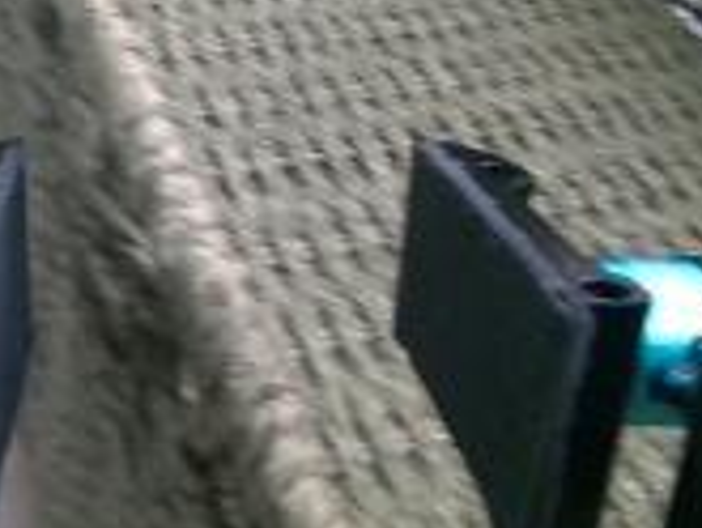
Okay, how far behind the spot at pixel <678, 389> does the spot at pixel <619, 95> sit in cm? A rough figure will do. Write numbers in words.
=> twenty-three centimetres
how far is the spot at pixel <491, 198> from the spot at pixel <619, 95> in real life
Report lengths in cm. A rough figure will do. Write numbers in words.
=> twenty-three centimetres
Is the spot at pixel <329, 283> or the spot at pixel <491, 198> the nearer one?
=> the spot at pixel <491, 198>
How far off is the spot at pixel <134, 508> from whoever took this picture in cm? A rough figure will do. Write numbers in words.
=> eleven centimetres
